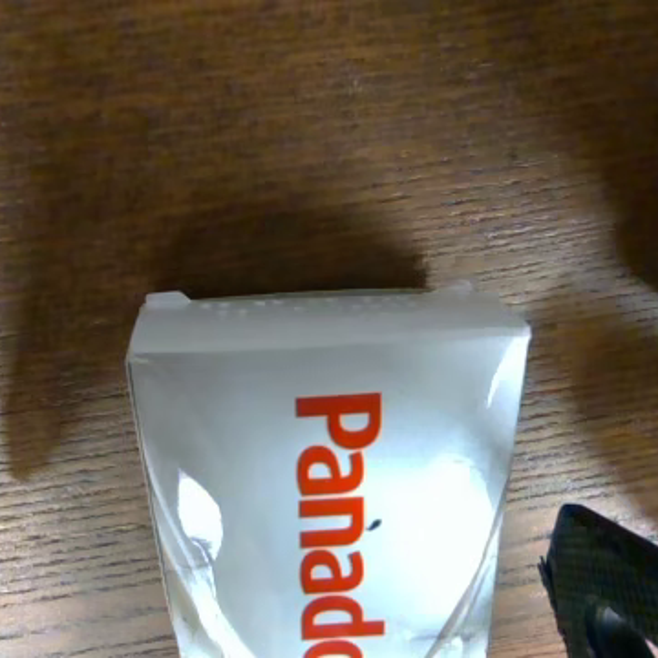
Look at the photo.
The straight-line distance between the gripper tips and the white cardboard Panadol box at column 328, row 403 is 34 millimetres.
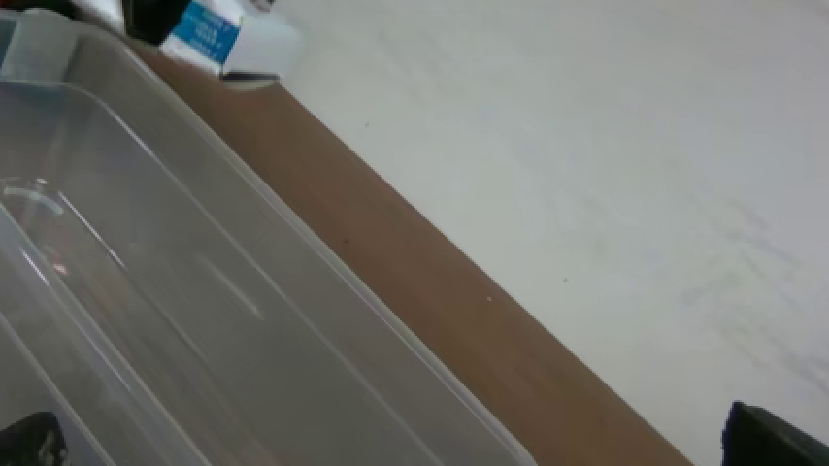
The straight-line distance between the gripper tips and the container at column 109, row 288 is 282 millimetres.
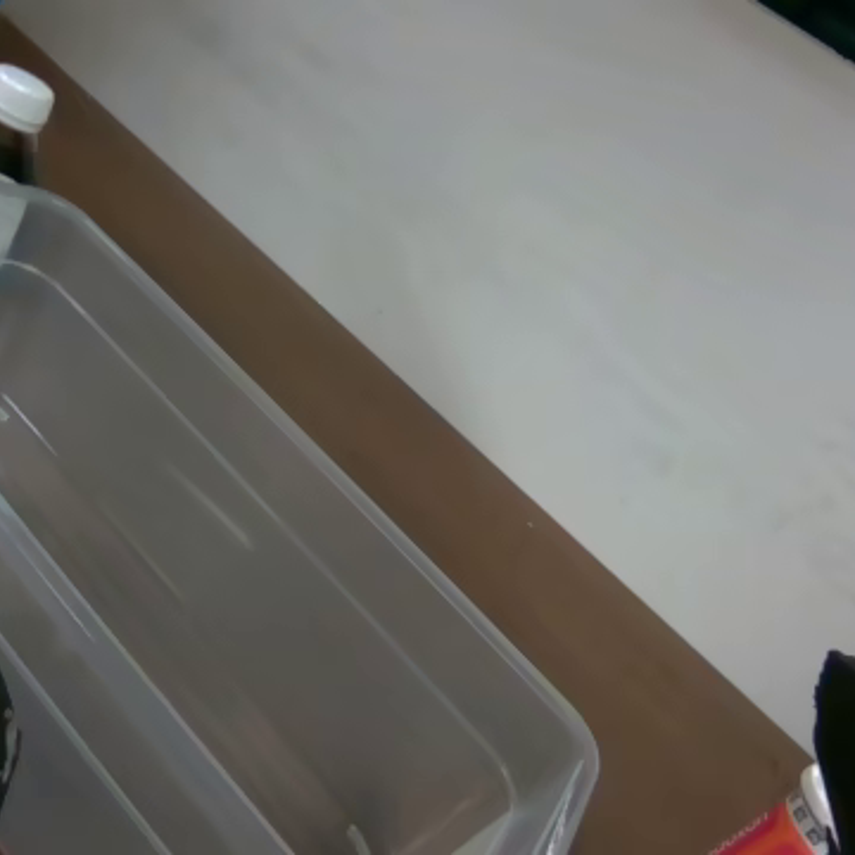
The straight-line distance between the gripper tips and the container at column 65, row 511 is 278 millimetres.
